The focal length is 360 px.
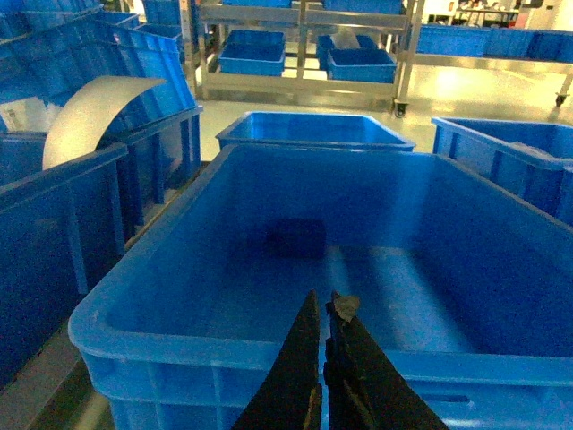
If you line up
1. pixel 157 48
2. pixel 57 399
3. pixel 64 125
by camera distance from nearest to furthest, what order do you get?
pixel 57 399
pixel 64 125
pixel 157 48

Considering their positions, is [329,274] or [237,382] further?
[329,274]

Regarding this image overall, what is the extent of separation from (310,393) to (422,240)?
524 mm

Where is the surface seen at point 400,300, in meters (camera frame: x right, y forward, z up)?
(0.133, 0.458, -0.096)

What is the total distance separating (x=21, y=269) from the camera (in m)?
0.322

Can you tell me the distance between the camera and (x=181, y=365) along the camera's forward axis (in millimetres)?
150

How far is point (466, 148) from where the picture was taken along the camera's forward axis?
775 millimetres

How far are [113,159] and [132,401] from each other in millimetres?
383

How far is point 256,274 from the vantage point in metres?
0.496

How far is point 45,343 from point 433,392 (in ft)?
1.183

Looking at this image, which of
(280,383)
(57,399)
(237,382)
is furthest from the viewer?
(57,399)

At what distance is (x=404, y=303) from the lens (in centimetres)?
45.4

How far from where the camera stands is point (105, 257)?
47.1 centimetres

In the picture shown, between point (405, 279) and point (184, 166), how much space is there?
0.579 m

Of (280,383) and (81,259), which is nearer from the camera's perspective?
(280,383)

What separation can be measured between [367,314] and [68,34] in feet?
1.815

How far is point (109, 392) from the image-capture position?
152 mm

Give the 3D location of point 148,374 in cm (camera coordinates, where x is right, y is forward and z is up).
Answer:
(-6.2, 15.2, -6.4)

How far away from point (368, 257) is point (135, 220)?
1.203ft

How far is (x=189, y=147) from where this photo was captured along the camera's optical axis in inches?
33.47

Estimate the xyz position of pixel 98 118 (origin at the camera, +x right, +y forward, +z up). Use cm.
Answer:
(-25.4, 46.3, 13.7)

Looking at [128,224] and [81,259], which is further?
[128,224]

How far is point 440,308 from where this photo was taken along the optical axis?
0.440 m
